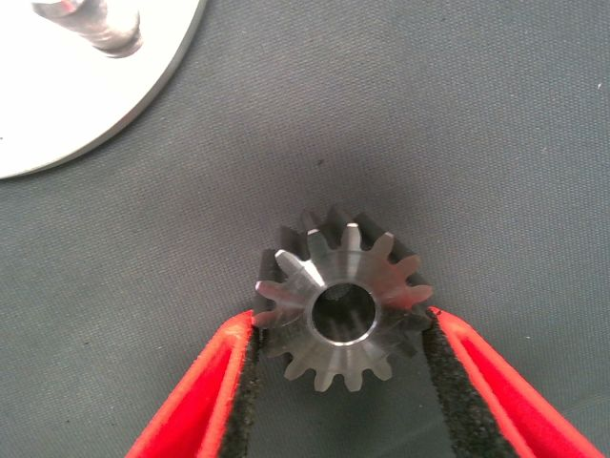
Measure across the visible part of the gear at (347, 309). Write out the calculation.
Real size ≈ 3.2 cm
Edges: (285, 279), (405, 338)
Size in pixels = √((405 − 285)² + (338 − 279)²) = 134 px
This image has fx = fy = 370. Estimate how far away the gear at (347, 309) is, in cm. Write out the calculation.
Depth = focal length × real size / size in pixels = 370 × 3.2 / 134 = 8.8 cm
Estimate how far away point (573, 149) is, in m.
0.107
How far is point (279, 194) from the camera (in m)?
0.101
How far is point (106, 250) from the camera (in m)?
0.101
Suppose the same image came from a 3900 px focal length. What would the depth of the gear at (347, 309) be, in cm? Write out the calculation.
Depth = focal length × real size / size in pixels = 3900 × 3.2 / 134 = 93.1 cm
